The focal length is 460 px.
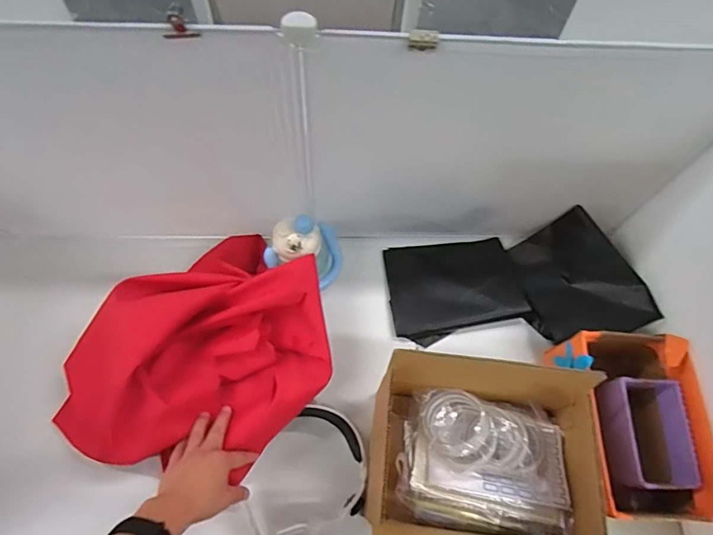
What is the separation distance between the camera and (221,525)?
659mm

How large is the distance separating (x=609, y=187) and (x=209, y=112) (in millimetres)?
775

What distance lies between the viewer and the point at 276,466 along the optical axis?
0.714 metres

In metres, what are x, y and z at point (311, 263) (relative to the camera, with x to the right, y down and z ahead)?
(-0.070, -0.007, 0.716)

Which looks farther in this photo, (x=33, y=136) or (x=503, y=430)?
(x=33, y=136)

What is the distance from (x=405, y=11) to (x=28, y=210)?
3.236 ft

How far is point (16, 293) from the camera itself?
898 millimetres

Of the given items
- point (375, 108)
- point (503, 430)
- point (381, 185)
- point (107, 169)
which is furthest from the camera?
point (107, 169)

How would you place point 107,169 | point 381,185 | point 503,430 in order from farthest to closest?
point 107,169 → point 381,185 → point 503,430

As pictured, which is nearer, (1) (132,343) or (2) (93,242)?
(1) (132,343)

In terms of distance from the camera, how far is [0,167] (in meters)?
0.822

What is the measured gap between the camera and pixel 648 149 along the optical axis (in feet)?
2.598

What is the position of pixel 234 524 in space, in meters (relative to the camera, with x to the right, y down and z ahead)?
(-0.175, 0.368, 0.664)

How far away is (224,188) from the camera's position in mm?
1052

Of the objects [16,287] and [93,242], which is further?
[93,242]

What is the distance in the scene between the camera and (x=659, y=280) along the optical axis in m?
0.753

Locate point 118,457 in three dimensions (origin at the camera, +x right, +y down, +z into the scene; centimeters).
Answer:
(-33.1, 26.4, 64.6)

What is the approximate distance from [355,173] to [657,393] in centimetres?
59.6

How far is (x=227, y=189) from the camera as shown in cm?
105.3

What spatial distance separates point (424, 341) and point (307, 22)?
0.534 metres

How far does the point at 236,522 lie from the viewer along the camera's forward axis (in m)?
0.666

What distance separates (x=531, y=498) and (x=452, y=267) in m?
0.391

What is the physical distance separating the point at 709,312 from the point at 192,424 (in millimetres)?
772
